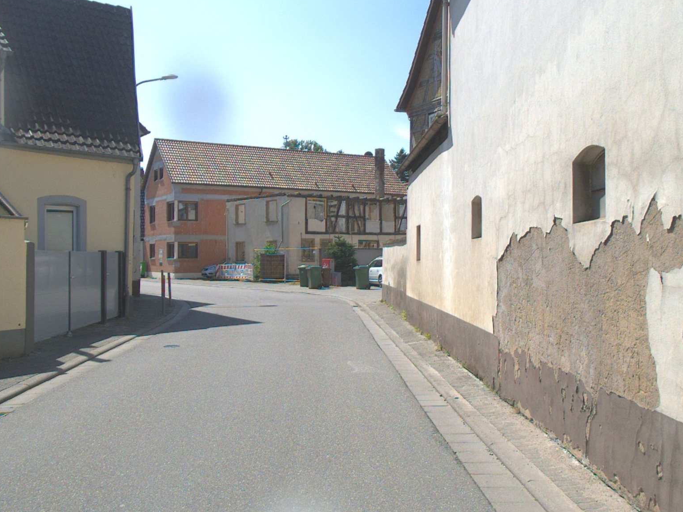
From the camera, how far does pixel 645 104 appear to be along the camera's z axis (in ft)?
13.7

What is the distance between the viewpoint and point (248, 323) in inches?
648

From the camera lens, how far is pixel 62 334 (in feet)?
46.0

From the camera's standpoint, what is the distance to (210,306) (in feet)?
70.7

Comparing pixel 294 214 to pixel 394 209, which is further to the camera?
pixel 394 209

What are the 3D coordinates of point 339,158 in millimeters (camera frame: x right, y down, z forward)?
(-146, -8503, 65407)

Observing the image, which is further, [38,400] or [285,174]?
[285,174]

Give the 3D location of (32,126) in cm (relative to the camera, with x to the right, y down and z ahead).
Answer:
(-732, -292, 1688)

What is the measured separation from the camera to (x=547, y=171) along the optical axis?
239 inches

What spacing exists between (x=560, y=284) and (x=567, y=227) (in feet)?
1.43

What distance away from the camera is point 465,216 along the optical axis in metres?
9.70

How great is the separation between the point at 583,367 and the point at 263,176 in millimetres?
54111

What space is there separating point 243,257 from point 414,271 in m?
37.8

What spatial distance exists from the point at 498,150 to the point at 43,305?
8649 millimetres

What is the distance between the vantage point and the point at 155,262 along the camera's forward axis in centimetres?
5829

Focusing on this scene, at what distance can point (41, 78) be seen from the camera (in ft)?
59.9

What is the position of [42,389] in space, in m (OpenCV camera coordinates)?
(-3.70, 1.57, 8.83)

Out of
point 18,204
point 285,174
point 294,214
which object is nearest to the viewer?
point 18,204

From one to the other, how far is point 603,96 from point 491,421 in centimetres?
414

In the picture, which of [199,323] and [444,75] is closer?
[444,75]

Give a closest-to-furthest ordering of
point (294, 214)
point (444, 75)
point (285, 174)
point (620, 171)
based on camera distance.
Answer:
point (620, 171) → point (444, 75) → point (294, 214) → point (285, 174)

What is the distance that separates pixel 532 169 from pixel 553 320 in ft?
4.48

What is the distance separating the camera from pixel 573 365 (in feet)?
17.9
